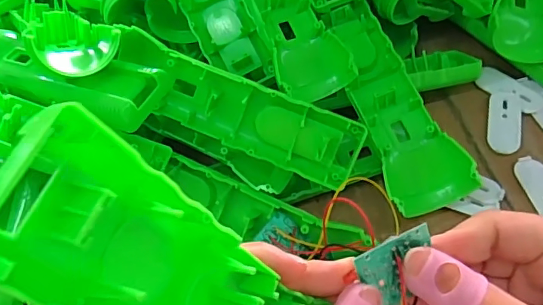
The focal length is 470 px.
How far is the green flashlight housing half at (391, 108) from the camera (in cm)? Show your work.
Edges: (323, 16), (449, 205)
True size ~ 15.0 cm
Size in pixels = sqrt((449 - 323)**2 + (205 - 16)**2) = 227 px
Distance = focal length * true size / size in pixels = 470 * 15.0 / 227 = 31.1 cm
